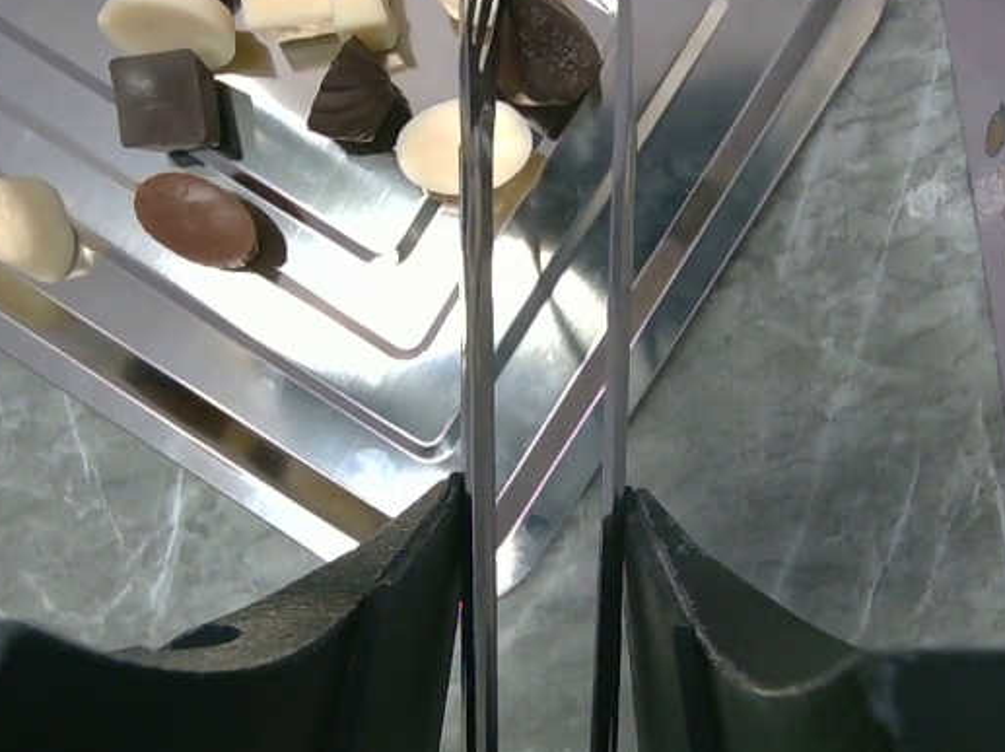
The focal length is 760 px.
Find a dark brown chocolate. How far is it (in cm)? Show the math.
Location: (185, 212)
Endpoints: (139, 191), (257, 250)
Span in the image = sqrt((257 - 139)**2 + (250 - 191)**2) = 132 px
Physical span ~ 3.9 cm
Distance = focal length * physical span / span in the image = 760 * 3.9 / 132 = 22.5 cm
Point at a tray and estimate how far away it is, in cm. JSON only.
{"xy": [298, 381], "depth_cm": 24.6}
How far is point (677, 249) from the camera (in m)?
0.234
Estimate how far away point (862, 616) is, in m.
0.241
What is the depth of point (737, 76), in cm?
23.4
